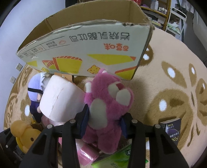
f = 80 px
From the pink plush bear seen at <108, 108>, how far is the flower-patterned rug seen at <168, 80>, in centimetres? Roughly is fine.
14 cm
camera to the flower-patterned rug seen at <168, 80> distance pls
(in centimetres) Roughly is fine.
13 cm
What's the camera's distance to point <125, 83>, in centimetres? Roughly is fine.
14 cm
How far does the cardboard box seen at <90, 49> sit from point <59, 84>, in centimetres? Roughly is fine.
5 cm
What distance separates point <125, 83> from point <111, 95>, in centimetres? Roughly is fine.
6 cm
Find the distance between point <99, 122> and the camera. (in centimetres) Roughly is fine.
9 cm
